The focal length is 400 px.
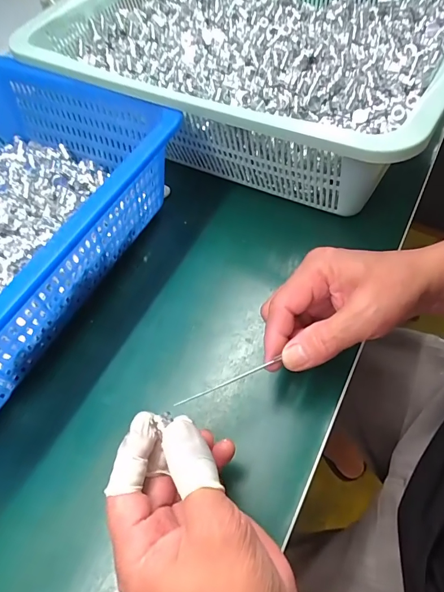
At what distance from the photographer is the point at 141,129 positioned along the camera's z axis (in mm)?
395

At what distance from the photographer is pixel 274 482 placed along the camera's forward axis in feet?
0.93

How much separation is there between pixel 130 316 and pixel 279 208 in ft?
0.63

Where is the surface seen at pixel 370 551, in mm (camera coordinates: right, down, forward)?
(156, 268, 406)

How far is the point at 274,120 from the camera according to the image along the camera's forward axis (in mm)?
315

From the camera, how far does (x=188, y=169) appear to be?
46.4 centimetres

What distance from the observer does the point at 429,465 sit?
0.40 metres

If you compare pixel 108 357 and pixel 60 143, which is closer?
pixel 108 357

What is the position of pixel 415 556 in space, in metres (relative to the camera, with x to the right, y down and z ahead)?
(0.180, 0.242, 0.356)

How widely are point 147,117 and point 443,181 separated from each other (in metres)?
0.62

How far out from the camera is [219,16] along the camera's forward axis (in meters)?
0.51

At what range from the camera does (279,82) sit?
392 millimetres

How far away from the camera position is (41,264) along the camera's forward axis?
0.908 ft

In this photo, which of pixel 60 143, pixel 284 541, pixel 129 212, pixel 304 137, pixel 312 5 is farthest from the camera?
pixel 312 5

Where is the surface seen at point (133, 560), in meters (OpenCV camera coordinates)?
(-0.045, 0.137, 0.211)

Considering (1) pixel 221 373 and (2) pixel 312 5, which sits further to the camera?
(2) pixel 312 5

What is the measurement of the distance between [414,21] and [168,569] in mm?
579

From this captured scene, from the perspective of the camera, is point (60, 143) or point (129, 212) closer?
point (129, 212)

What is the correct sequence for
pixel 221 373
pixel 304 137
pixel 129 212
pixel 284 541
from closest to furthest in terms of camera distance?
pixel 284 541 < pixel 304 137 < pixel 221 373 < pixel 129 212

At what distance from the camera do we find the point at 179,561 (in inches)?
7.91

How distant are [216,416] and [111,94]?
306 millimetres

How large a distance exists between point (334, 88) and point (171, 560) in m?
0.40

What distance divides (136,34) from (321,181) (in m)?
0.32
